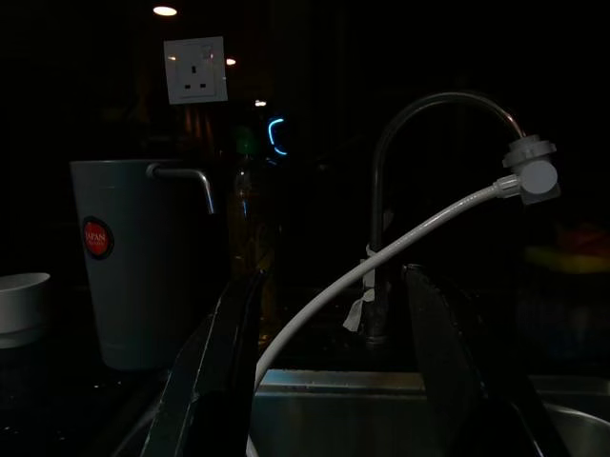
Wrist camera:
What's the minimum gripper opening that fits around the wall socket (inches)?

3.2

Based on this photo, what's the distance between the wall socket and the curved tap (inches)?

11.5

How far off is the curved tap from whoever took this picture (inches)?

18.1

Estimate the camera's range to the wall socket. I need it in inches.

20.4

